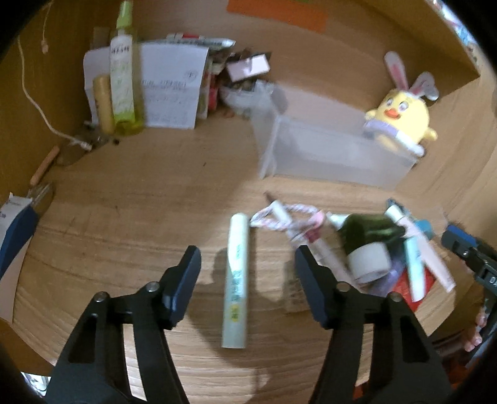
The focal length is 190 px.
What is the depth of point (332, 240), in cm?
17.8
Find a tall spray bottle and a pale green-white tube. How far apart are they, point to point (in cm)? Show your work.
Tall spray bottle: pixel (122, 78), depth ≈ 17.8 cm
Pale green-white tube: pixel (237, 280), depth ≈ 12.5 cm
Difference in the image plane ≈ 27.9 cm
Depth difference = 17.8 - 12.5 = 5.3 cm
Total distance = √(difference in the image plane² + depth difference²) = √(27.9² + 5.3²) = 28.4 cm
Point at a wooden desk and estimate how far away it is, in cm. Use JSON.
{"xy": [124, 218], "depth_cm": 15.4}
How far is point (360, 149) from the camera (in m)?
0.20
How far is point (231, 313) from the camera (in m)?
0.11
